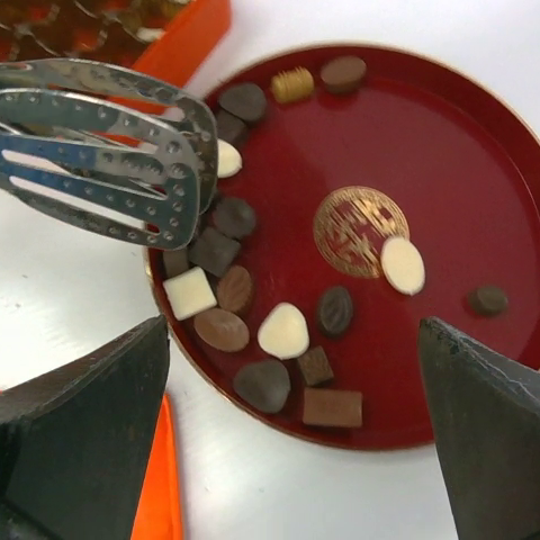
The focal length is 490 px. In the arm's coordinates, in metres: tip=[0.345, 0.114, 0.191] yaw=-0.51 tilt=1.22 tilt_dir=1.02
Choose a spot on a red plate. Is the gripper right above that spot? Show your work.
Red plate: pixel (475, 158)
Where the gripper would land: (269, 382)
Error right in the picture ≈ 0.161 m
Error up in the picture ≈ 0.177 m
Picture right, in the arm's axes = (cos(yaw), sin(yaw)) = (cos(-0.51), sin(-0.51)) = (0.873, -0.488)
Picture up, in the arm's axes = (-sin(yaw), cos(yaw)) = (0.488, 0.873)
Move = error right · picture right + error up · picture up = 0.161 · (0.873, -0.488) + 0.177 · (0.488, 0.873) = (0.227, 0.076) m
Target = tip + move = (0.345, 0.114) + (0.227, 0.076) = (0.572, 0.190) m
Length of the move = √(0.227² + 0.076²) = 0.239 m
Lined up (within 0.02 m)? 0.239 ≥ 0.02, so no
